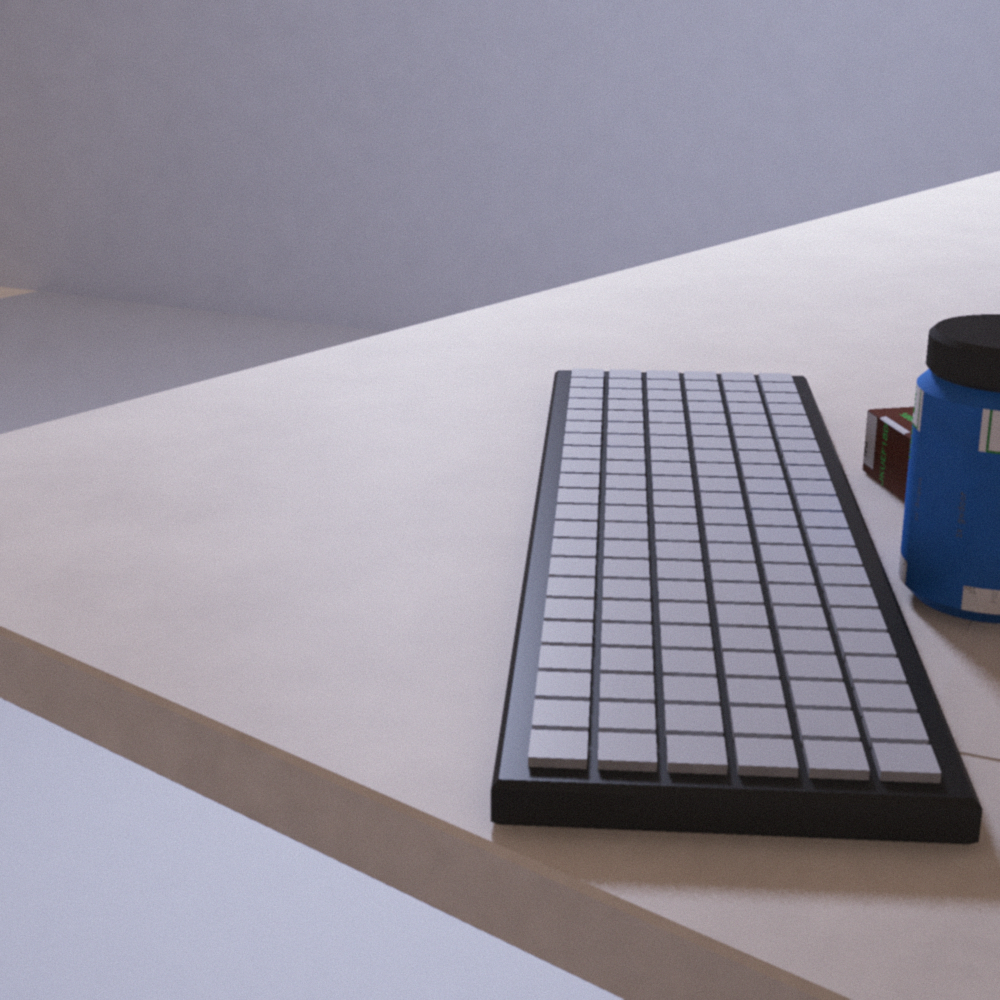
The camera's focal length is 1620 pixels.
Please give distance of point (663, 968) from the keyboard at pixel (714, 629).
151 millimeters
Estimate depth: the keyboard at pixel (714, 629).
530 millimeters
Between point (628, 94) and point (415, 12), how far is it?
669 millimeters
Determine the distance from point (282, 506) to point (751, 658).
251 millimeters
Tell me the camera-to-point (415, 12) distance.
4529 millimeters
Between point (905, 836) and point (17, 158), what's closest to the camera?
Point (905, 836)
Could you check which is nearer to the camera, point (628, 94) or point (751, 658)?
Point (751, 658)
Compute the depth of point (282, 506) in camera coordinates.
681 millimeters
